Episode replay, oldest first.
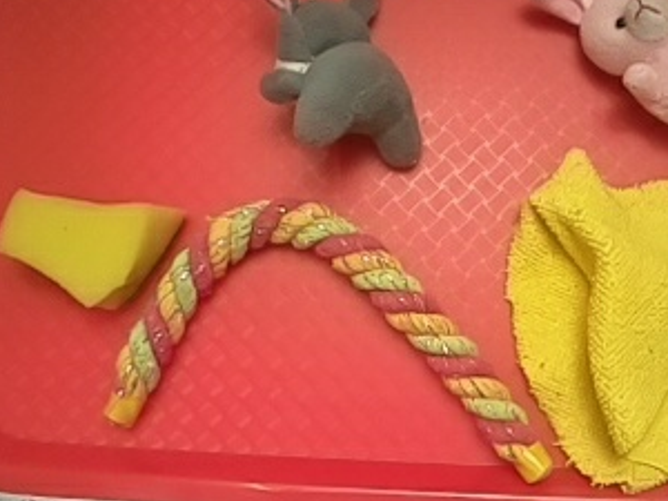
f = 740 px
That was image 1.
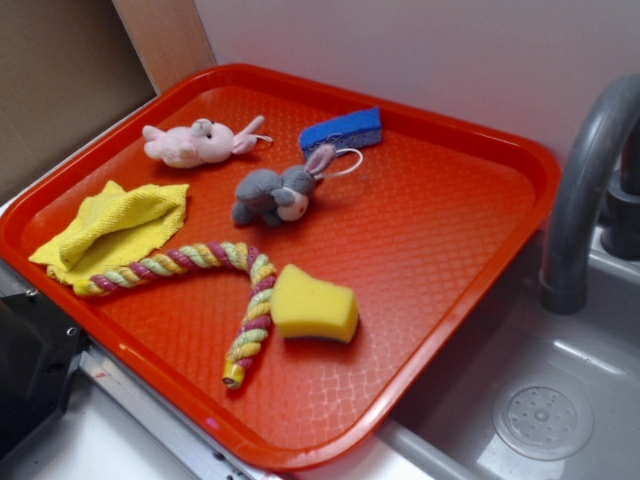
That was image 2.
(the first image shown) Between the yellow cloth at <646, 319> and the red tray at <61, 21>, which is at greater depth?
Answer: The red tray
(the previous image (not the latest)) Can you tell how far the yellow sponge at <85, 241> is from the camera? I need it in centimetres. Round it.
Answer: 28 centimeters
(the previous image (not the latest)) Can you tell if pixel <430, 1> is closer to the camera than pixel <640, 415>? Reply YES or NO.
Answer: NO
